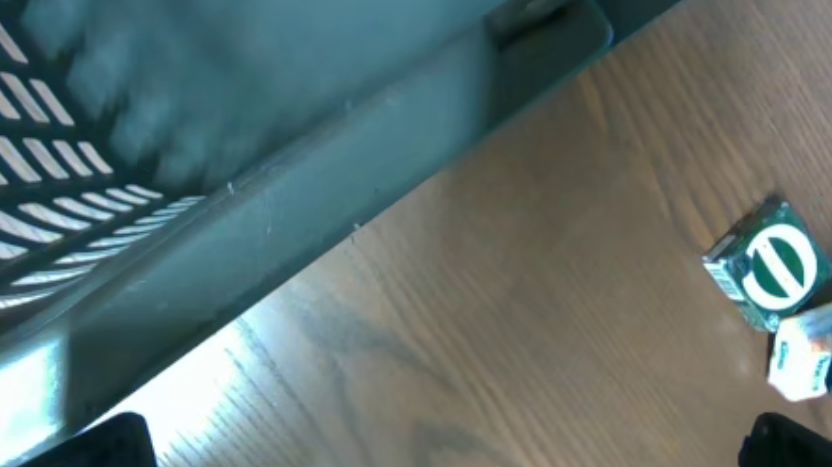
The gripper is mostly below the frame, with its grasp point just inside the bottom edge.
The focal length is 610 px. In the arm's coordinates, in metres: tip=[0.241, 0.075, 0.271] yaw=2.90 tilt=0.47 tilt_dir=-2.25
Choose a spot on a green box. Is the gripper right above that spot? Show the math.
Green box: at (772, 266)
Where the gripper would land: (341, 275)
Error right in the image ~ 0.278 m
Error up in the image ~ 0.006 m
Image right, in the arm's axes = (cos(yaw), sin(yaw)) = (cos(2.90), sin(2.90)) = (-0.971, 0.239)
Image up, in the arm's axes = (-sin(yaw), cos(yaw)) = (-0.239, -0.971)
Move = error right * image right + error up * image up = 0.278 * (-0.971, 0.239) + 0.006 * (-0.239, -0.971) = (-0.271, 0.061) m
New position = tip + move = (0.241, 0.075) + (-0.271, 0.061) = (-0.030, 0.136) m
Length of the move = sqrt((-0.271)**2 + 0.061**2) = 0.278 m
Lined up (within 0.02 m)? 0.278 >= 0.02, so no
